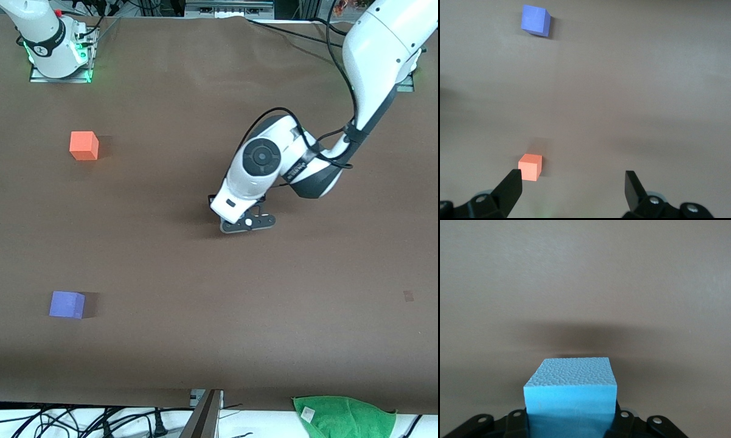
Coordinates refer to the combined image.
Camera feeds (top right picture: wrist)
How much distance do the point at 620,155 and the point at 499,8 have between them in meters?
0.60

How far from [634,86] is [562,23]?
288 mm

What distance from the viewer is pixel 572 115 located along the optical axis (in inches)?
22.80

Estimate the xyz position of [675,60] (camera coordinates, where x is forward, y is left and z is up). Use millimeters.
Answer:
(537, -274, 153)

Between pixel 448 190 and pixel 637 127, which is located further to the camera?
pixel 448 190

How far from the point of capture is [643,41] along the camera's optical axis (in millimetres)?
528

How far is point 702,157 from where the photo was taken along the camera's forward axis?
60.3 cm

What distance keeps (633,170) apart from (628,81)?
310 millimetres

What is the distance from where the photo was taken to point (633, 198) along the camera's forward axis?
0.400 ft

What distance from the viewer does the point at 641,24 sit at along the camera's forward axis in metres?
0.52

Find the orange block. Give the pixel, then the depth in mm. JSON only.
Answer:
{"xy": [530, 166], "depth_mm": 557}

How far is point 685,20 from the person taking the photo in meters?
0.51

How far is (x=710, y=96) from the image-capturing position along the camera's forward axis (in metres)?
0.56

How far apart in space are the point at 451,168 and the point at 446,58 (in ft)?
1.25

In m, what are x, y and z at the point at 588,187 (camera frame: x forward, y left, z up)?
(0.633, -0.006, -0.279)

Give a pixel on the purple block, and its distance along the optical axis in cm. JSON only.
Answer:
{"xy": [535, 20], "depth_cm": 46.5}

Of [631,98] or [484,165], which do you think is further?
[484,165]

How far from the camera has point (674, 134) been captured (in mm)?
587
